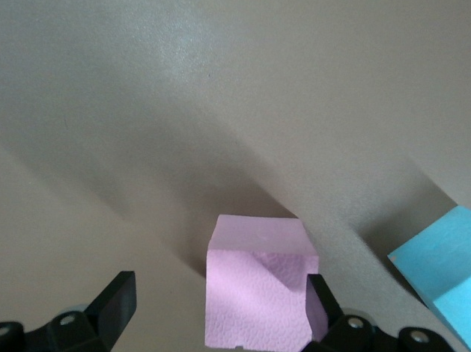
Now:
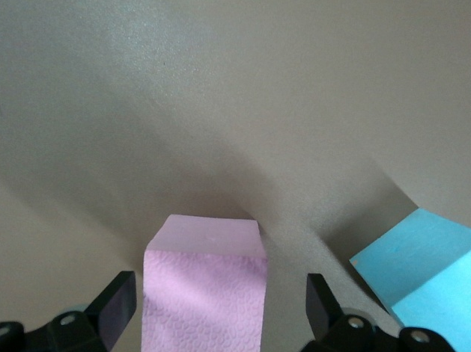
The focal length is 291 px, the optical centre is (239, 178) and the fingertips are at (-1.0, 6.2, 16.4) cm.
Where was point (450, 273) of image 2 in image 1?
out of view
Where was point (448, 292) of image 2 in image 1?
out of view
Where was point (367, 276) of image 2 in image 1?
[406, 272]
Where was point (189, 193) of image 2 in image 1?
[234, 194]
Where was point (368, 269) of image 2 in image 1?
[406, 265]
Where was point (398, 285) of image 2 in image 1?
[438, 280]
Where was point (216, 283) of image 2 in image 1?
[271, 278]
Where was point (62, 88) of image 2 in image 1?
[118, 102]
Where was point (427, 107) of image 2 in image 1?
[467, 106]
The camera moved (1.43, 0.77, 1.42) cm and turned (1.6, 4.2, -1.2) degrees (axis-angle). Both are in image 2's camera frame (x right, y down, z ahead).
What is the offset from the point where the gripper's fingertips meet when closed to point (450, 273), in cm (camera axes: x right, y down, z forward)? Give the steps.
Same point in image 1: out of view, so can't triangulate
Depth by eye ≈ 14.6 cm
Right of the camera = (x - centre x) · depth / focal length = (450 - 239) · 14.6 / 291 = 10.6 cm
Down from the camera = (y - centre y) · depth / focal length = (273 - 178) · 14.6 / 291 = 4.8 cm
From the fingertips = (right, down, depth) - fingertips = (10.6, 4.8, 14.6) - (-1.0, 6.2, 16.4) = (11.6, -1.4, -1.8) cm
If I closed now, would that point be between the fingertips? no
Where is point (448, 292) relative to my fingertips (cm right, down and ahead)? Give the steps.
Same point in image 1: out of view, so can't triangulate
Depth by eye ≈ 14.7 cm
Right of the camera ≈ 10.7 cm
Down from the camera ≈ 5.9 cm
From the fingertips = (right, down, depth) - fingertips = (10.7, 5.9, 14.7) - (-1.0, 6.2, 16.4) = (11.7, -0.3, -1.7) cm
If I closed now, would that point be between the fingertips? no
